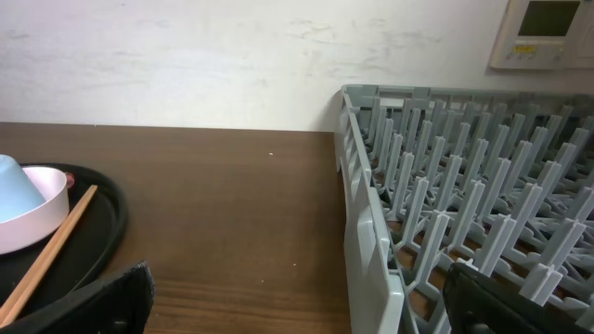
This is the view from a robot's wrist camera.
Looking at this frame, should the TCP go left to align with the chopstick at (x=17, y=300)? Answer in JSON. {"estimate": true}
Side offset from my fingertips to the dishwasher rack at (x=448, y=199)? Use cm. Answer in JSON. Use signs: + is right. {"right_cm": 18.5}
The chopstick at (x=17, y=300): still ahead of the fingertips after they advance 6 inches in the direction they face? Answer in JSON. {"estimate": false}
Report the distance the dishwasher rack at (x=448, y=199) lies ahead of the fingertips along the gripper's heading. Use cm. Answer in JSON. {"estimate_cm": 24.3}
